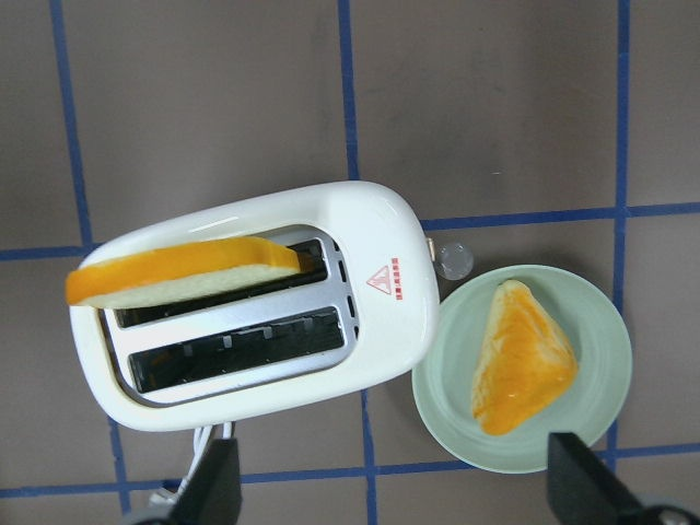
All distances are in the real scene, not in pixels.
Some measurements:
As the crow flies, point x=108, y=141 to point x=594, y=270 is four hundred fifty-six millimetres.
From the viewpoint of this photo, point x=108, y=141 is four hundred forty-five millimetres away.
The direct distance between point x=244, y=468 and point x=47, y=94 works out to three hundred ninety millimetres.
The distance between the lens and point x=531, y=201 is four hundred sixty millimetres.
